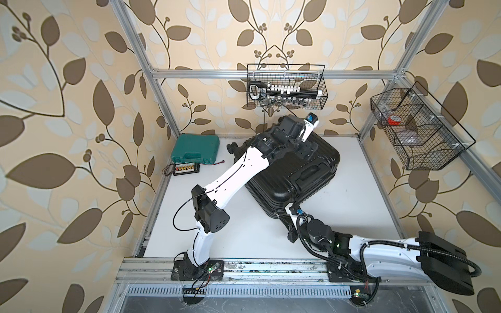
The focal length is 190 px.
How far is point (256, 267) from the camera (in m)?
0.771
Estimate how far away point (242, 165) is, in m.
0.507
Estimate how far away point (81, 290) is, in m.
0.610
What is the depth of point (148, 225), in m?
0.929
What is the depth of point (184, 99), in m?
1.073
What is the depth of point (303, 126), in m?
0.555
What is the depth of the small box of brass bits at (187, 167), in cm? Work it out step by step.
Opposite edges: (174, 169), (200, 165)
True size ~ 13.8 cm
Size in the image = sqrt((200 - 174)**2 + (169 - 165)**2) = 26 px
Depth = focal length * true size / size in the image = 190 * 13.8 / 26 = 100.8 cm
